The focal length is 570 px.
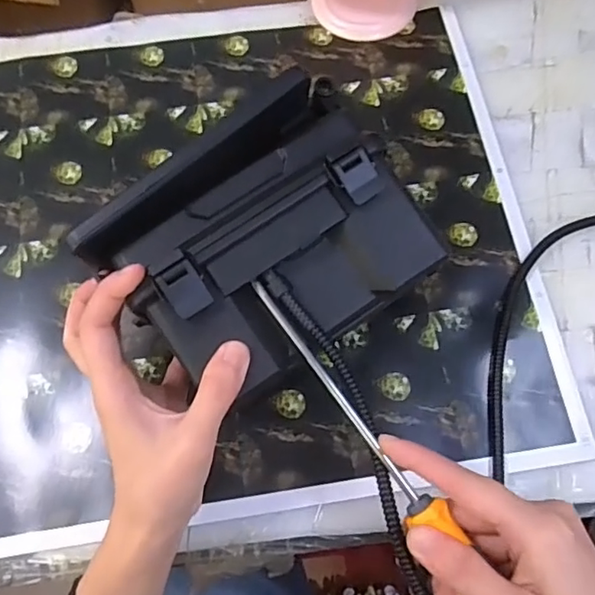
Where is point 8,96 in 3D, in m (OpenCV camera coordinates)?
(-0.238, -0.166, 0.472)

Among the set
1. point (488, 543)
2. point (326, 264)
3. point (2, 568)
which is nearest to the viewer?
point (488, 543)

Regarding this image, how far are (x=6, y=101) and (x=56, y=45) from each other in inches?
2.72

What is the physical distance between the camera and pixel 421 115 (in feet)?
1.510

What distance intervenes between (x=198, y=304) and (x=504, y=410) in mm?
217

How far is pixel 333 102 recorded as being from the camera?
1.146 feet

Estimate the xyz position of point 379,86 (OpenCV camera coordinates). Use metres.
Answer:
(0.068, -0.174, 0.471)

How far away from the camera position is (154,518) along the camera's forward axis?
29.4 centimetres

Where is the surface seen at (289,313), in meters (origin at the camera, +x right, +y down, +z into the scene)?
(-0.004, 0.009, 0.317)

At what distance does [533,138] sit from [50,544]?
459 mm

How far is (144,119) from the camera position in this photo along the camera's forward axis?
1.529ft

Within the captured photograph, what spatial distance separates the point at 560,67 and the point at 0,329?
0.487 meters

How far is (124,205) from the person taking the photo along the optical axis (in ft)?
0.994

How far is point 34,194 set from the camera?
0.440 m

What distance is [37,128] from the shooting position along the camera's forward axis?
0.461 m

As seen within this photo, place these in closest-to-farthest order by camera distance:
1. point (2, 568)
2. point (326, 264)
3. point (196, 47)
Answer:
1. point (326, 264)
2. point (2, 568)
3. point (196, 47)

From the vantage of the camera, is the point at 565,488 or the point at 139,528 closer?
the point at 139,528

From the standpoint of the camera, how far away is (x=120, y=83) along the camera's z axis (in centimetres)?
47.6

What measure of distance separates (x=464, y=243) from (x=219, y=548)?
273 mm

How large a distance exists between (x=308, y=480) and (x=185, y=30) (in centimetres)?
38.6

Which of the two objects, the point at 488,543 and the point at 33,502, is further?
the point at 33,502

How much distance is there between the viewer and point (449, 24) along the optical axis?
49.3 cm

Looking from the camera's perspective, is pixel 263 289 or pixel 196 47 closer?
pixel 263 289
